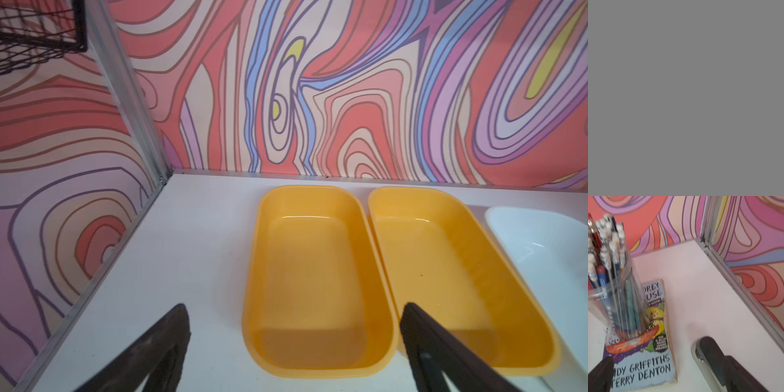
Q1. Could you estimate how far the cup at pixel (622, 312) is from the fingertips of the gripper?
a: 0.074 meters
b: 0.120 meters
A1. b

